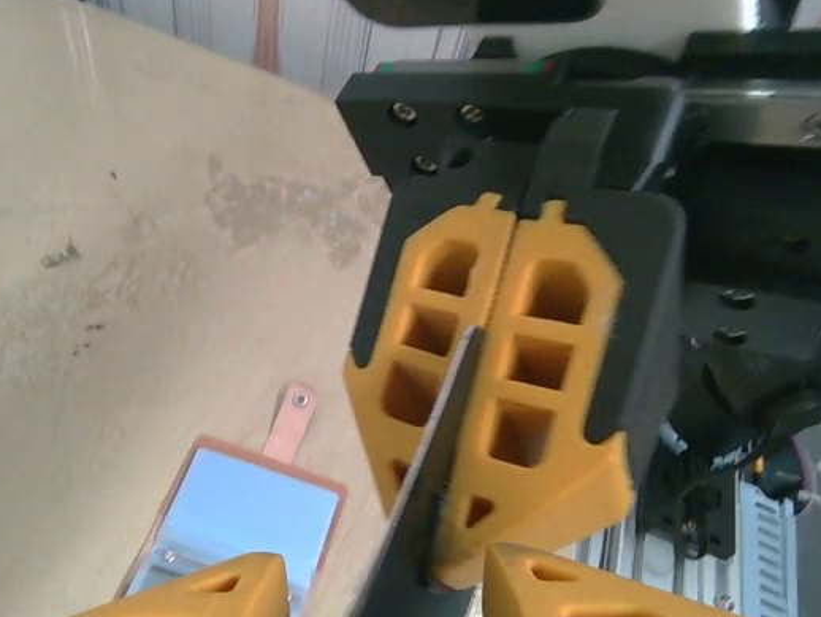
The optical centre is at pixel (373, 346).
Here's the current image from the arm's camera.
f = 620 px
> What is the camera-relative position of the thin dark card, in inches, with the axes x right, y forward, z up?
0.2, 4.0, -1.7
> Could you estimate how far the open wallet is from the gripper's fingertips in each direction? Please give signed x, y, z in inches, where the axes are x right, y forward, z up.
-3.3, 11.4, -2.8
